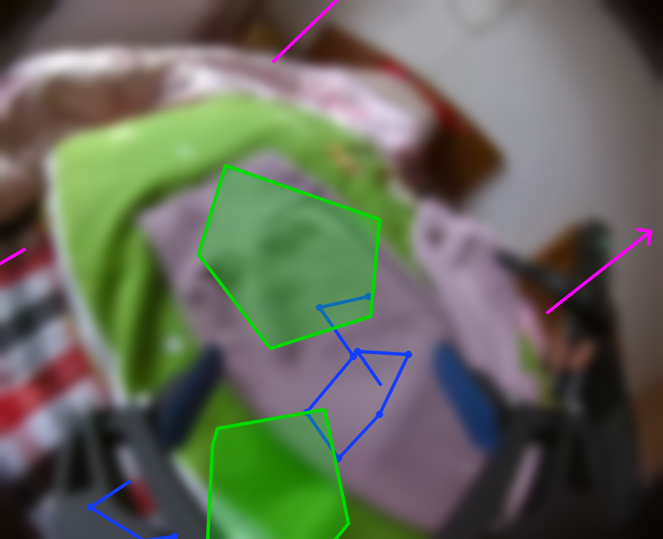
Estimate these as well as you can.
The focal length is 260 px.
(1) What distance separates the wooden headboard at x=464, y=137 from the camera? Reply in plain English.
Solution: That's 117.9 centimeters.
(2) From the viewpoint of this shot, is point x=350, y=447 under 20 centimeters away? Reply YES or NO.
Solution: YES.
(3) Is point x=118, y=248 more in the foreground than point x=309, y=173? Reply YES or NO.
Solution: YES.
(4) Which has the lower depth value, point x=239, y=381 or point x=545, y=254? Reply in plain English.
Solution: Point x=239, y=381 is closest.
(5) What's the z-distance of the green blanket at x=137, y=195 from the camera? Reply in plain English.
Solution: Somewhere near 13.8 centimeters.
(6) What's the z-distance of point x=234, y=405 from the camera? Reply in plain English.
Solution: Roughly 11.9 centimeters.
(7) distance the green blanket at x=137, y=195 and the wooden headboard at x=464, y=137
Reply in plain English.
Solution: ~156.2 centimeters
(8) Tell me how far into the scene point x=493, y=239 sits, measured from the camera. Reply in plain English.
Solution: Depth: 28.1 centimeters.
